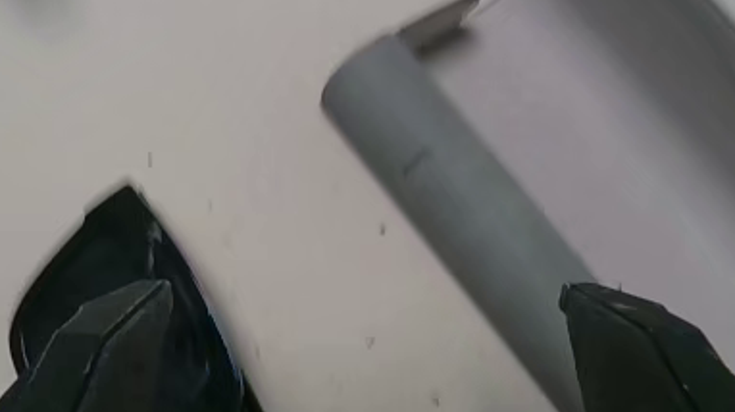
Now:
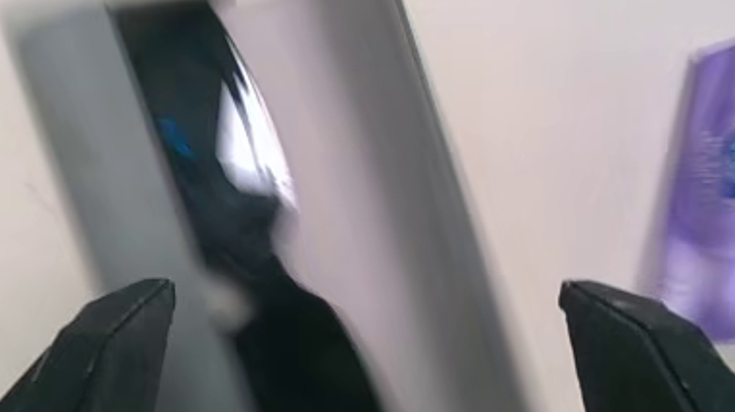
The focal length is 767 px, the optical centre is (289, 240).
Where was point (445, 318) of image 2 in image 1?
out of view
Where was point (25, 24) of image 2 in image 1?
[314, 101]
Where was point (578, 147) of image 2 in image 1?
out of view
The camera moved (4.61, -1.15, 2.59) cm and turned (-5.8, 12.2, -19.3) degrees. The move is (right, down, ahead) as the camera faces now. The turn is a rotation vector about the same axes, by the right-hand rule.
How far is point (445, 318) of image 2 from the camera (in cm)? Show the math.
In image 1: out of view, so can't triangulate
Depth by eye: about 22.8 cm
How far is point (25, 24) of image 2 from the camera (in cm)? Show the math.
In image 1: (314, 101)
Lens distortion: small
Corrected for the turn = (314, 101) rotated by (5.8, -12.2, 19.3) degrees = (211, 7)
Parallax in x = 211 - 25 = 186 px
Pixels from centre = 211 - 289 = -78 px
Depth = (focal length * move right - pixels from centre * move ahead) / parallax = (767 * 4.61 - (-78) * 2.59) / 186 = (3535.87 - (-202.02)) / 186 = 3737.89 / 186 = 20.1 cm
